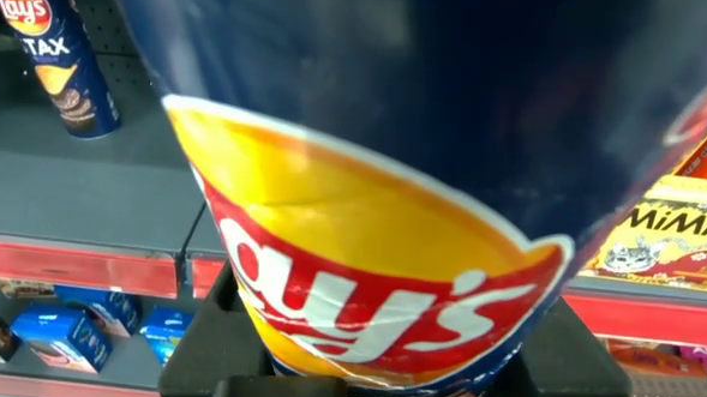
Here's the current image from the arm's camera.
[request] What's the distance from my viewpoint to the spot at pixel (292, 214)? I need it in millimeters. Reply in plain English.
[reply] Relative to the camera, the spot at pixel (292, 214) sits at a depth of 47 mm.
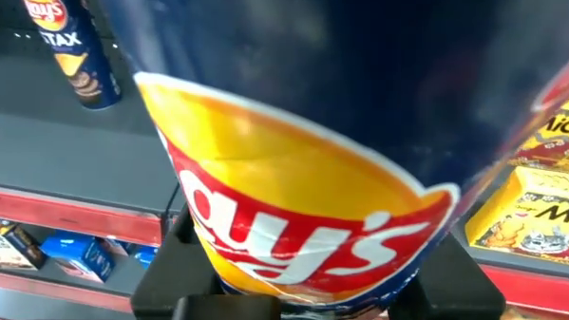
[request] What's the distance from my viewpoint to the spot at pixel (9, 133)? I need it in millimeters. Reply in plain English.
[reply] Relative to the camera, the spot at pixel (9, 133) sits at a depth of 436 mm.
